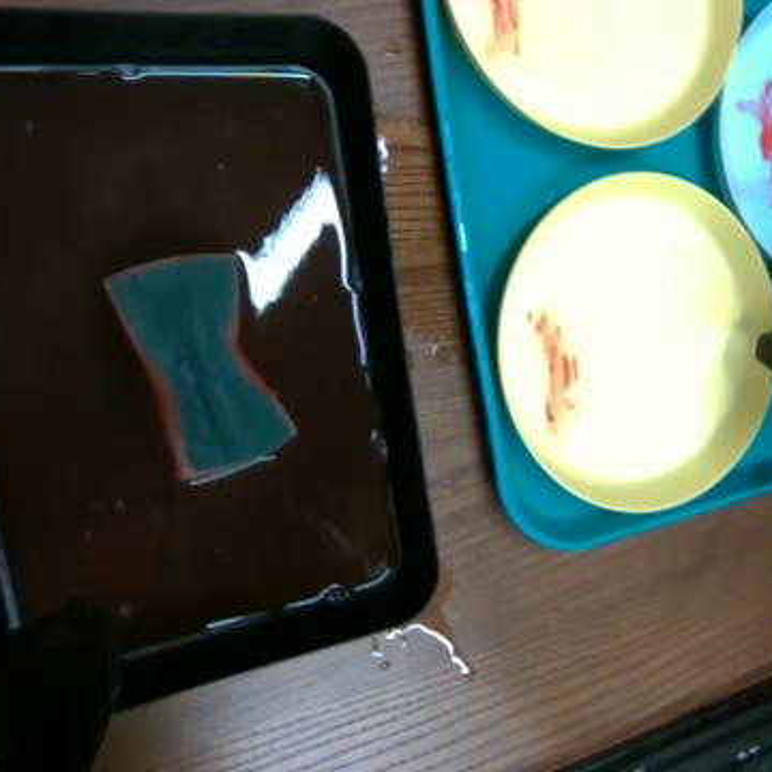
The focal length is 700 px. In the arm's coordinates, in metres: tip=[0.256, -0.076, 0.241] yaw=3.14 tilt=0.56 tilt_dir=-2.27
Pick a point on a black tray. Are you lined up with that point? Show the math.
Black tray: at (155, 537)
Spot straight below the gripper: (256, 444)
Gap right in the image ≈ -0.043 m
Gap up in the image ≈ -0.041 m
Image right, in the arm's axes = (cos(yaw), sin(yaw)) = (cos(3.14), sin(3.14)) = (-1.000, 0.002)
Image up, in the arm's axes = (-sin(yaw), cos(yaw)) = (-0.002, -1.000)
Move = gap right × image right + gap up × image up = -0.043 × (-1.000, 0.002) + (-0.041) × (-0.002, -1.000) = (0.043, 0.041) m
Goal = tip + move = (0.256, -0.076) + (0.043, 0.041) = (0.299, -0.035) m
Distance to move = √(0.043² + 0.041²) = 0.059 m
Lined up (within 0.02 m)? 0.059 ≥ 0.02, so no
